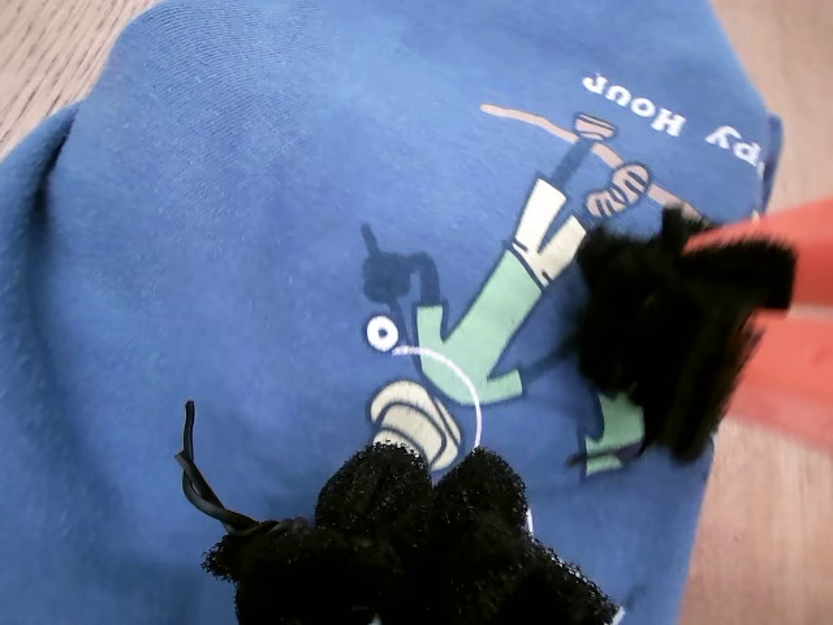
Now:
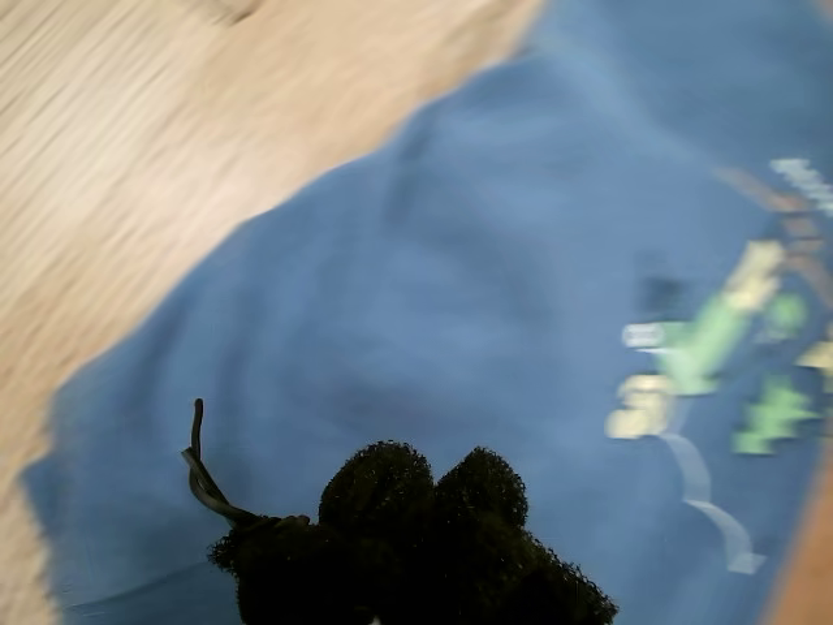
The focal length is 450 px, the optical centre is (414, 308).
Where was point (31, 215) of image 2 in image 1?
out of view
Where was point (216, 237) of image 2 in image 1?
out of view
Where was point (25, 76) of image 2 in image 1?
out of view
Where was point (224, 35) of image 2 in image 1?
out of view
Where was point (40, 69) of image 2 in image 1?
out of view
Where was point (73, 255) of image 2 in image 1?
out of view
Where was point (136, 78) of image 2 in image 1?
out of view
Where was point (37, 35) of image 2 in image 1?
out of view
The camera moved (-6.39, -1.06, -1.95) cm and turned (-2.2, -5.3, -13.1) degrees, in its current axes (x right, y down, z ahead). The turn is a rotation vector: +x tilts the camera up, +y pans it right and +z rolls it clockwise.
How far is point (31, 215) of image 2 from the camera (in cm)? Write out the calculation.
In image 1: out of view, so can't triangulate
Depth ~ 12.2 cm
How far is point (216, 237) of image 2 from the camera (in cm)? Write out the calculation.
In image 1: out of view, so can't triangulate
Depth ~ 13.7 cm
